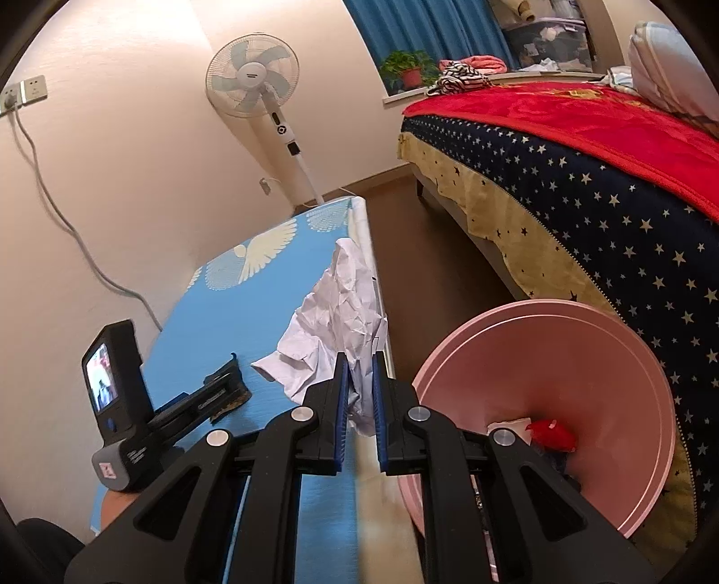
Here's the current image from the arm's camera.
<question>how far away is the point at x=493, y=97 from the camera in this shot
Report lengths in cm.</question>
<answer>43.2 centimetres</answer>
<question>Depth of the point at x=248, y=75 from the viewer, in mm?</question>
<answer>837 millimetres</answer>
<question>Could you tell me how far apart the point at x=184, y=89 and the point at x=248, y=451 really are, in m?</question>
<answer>1.269 metres</answer>
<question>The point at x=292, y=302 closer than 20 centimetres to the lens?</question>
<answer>Nope</answer>
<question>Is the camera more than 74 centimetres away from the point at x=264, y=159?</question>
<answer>Yep</answer>
